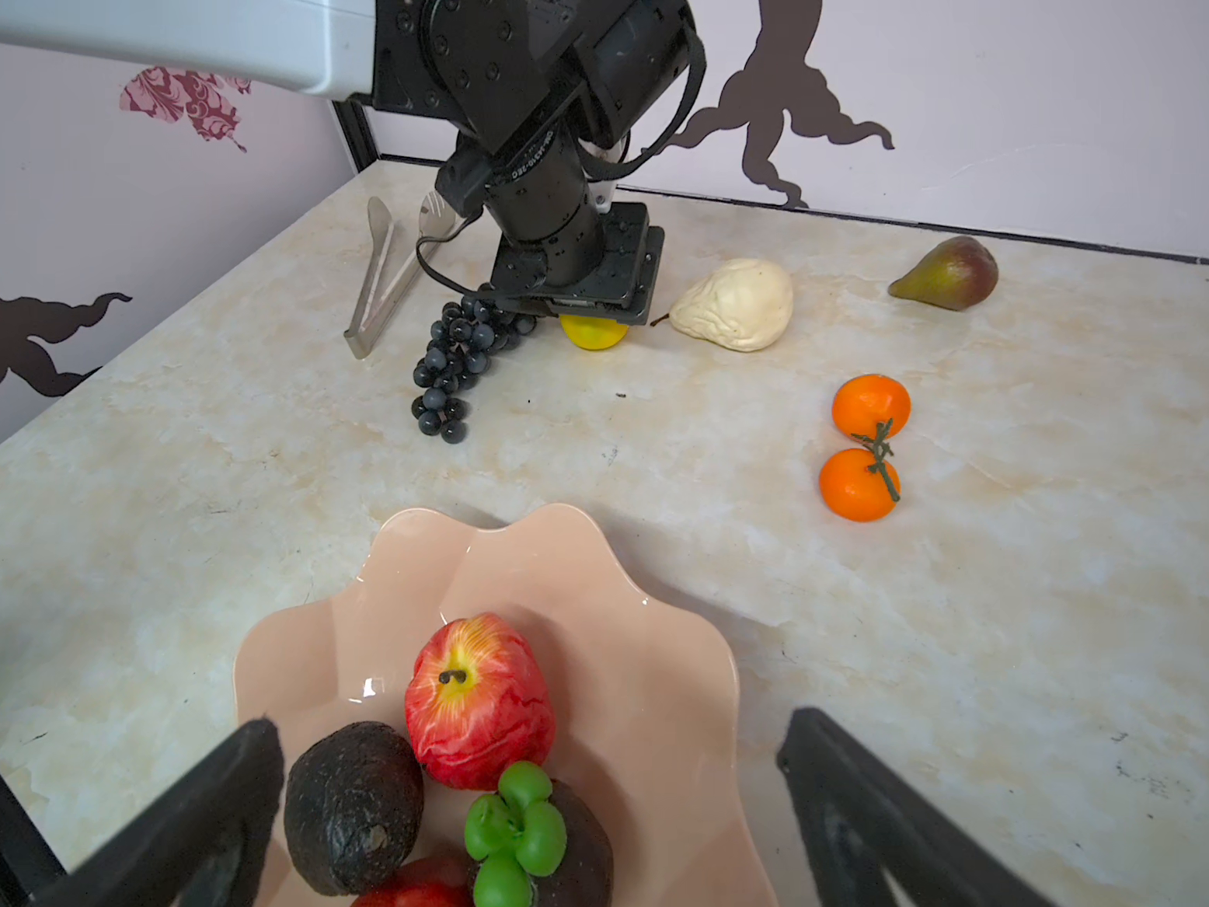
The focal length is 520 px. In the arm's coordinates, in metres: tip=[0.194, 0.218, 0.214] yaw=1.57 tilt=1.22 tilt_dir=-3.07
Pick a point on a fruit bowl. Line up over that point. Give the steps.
Fruit bowl: at (632, 658)
Where the gripper would land: (595, 855)
Gap right in the image ≈ 0.024 m
Gap up in the image ≈ 0.077 m
Image right, in the arm's axes = (cos(yaw), sin(yaw)) = (cos(1.57), sin(1.57)) = (0.001, 1.000)
Image up, in the arm's axes = (-sin(yaw), cos(yaw)) = (-1.000, 0.001)
Move = gap right × image right + gap up × image up = 0.024 × (0.001, 1.000) + 0.077 × (-1.000, 0.001) = (-0.077, 0.024) m
Target = tip + move = (0.194, 0.218) + (-0.077, 0.024) = (0.117, 0.242) m
Distance to move = √((-0.077)² + 0.024²) = 0.081 m
Lined up before the move (within 0.02 m)? 0.081 ≥ 0.02, so no
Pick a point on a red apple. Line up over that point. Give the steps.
Red apple: at (482, 727)
Where the gripper would land: (595, 855)
Gap right in the image ≈ -0.042 m
Gap up in the image ≈ 0.040 m
Image right, in the arm's axes = (cos(yaw), sin(yaw)) = (cos(1.57), sin(1.57)) = (0.001, 1.000)
Image up, in the arm's axes = (-sin(yaw), cos(yaw)) = (-1.000, 0.001)
Move = gap right × image right + gap up × image up = -0.042 × (0.001, 1.000) + 0.040 × (-1.000, 0.001) = (-0.040, -0.042) m
Target = tip + move = (0.194, 0.218) + (-0.040, -0.042) = (0.154, 0.176) m
Distance to move = √((-0.040)² + (-0.042)²) = 0.058 m
Lined up before the move (within 0.02 m)? 0.058 ≥ 0.02, so no
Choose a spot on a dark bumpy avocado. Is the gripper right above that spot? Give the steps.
Dark bumpy avocado: at (353, 798)
Where the gripper would land: (595, 855)
Gap right in the image ≈ -0.088 m
Gap up in the image ≈ 0.015 m
Image right, in the arm's axes = (cos(yaw), sin(yaw)) = (cos(1.57), sin(1.57)) = (0.001, 1.000)
Image up, in the arm's axes = (-sin(yaw), cos(yaw)) = (-1.000, 0.001)
Move = gap right × image right + gap up × image up = -0.088 × (0.001, 1.000) + 0.015 × (-1.000, 0.001) = (-0.015, -0.088) m
Target = tip + move = (0.194, 0.218) + (-0.015, -0.088) = (0.179, 0.130) m
Distance to move = √((-0.015)² + (-0.088)²) = 0.089 m
Lined up (within 0.02 m)? 0.089 ≥ 0.02, so no
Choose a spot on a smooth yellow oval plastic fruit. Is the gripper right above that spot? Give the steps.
Smooth yellow oval plastic fruit: at (601, 338)
Where the gripper would land: (595, 855)
Gap right in the image ≈ 0.033 m
Gap up in the image ≈ 0.324 m
Image right, in the arm's axes = (cos(yaw), sin(yaw)) = (cos(1.57), sin(1.57)) = (0.001, 1.000)
Image up, in the arm's axes = (-sin(yaw), cos(yaw)) = (-1.000, 0.001)
Move = gap right × image right + gap up × image up = 0.033 × (0.001, 1.000) + 0.324 × (-1.000, 0.001) = (-0.324, 0.033) m
Target = tip + move = (0.194, 0.218) + (-0.324, 0.033) = (-0.130, 0.251) m
Distance to move = √((-0.324)² + 0.033²) = 0.326 m
Lined up (within 0.02 m)? 0.326 ≥ 0.02, so no
